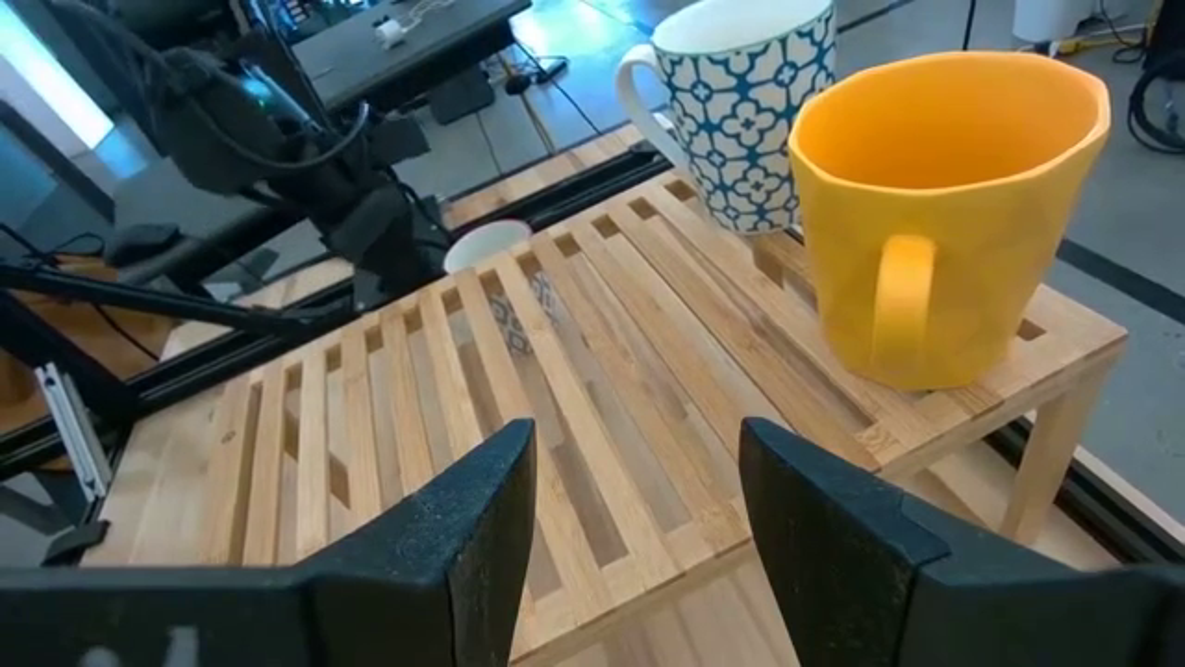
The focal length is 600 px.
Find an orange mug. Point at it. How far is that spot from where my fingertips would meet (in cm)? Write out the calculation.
Where the fingertips would meet: at (645, 438), depth ≈ 10.9 cm
Orange mug: at (945, 204), depth ≈ 16.6 cm
Ahead = object depth - fingertip depth = 16.6 - 10.9 = 5.7 cm
Right of the fingertips ≈ 8.9 cm
Down from the fingertips ≈ -5.5 cm
Straight-line distance = sqrt(ahead^2 + right^2 + down^2) = sqrt(5.7^2 + 8.9^2 + (-5.5)^2) = 11.9 cm
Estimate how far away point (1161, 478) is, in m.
1.131
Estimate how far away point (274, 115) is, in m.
0.366
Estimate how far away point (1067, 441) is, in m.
0.274
